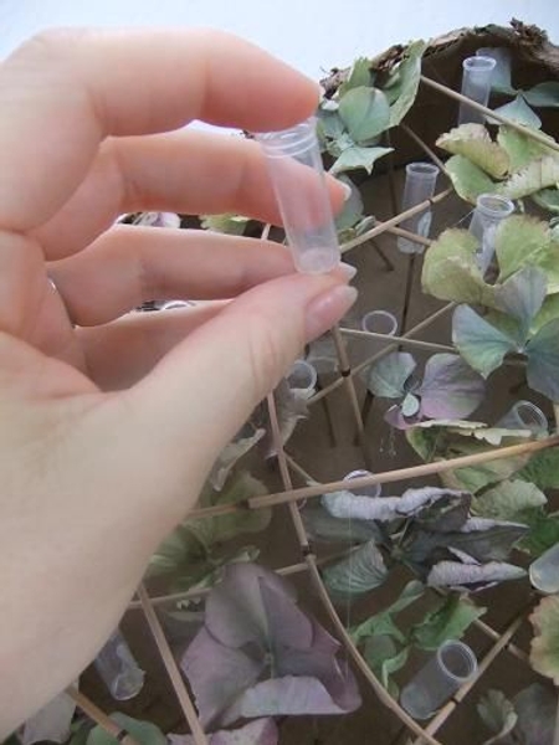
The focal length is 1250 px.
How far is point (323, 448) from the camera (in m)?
0.39
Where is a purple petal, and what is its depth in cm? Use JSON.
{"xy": [216, 674], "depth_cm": 30.3}
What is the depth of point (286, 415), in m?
0.34
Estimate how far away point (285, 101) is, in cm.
30.7
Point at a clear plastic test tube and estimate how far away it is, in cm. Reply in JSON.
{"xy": [302, 195], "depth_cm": 31.1}
